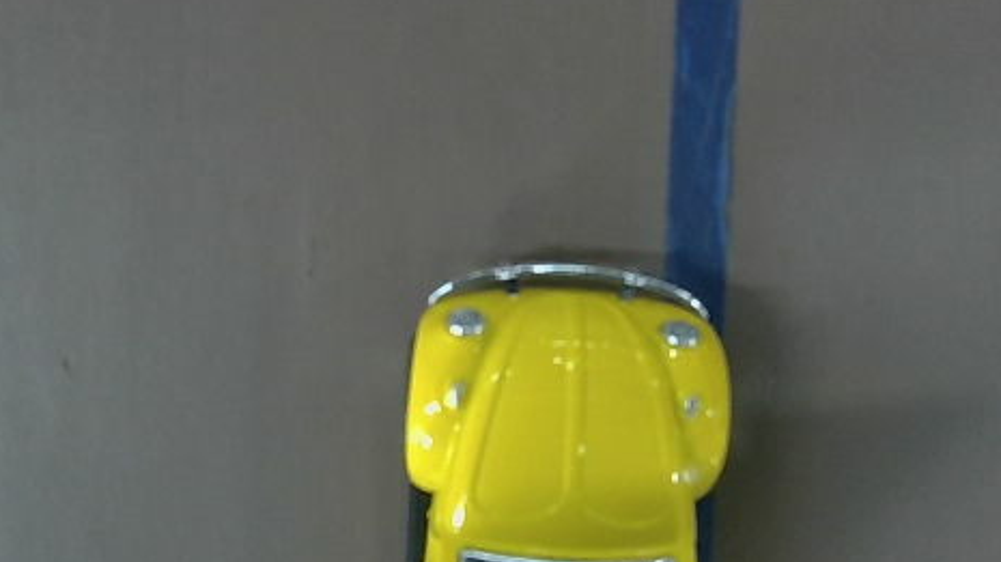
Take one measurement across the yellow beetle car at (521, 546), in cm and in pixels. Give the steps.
True size ≈ 3.8 cm
Opposite edges: (422, 546), (693, 548)
Apparent size = √((693 - 422)² + (548 - 546)²) = 271 px
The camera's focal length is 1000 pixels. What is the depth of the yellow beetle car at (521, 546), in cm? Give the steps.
Distance from the camera = focal length × true size / apparent size = 1000 × 3.8 / 271 = 14.0 cm
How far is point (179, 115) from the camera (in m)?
0.16
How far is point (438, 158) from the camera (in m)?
0.16
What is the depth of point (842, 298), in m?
0.16
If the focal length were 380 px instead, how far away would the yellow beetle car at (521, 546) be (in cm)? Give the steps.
Distance from the camera = focal length × true size / apparent size = 380 × 3.8 / 271 = 5.3 cm
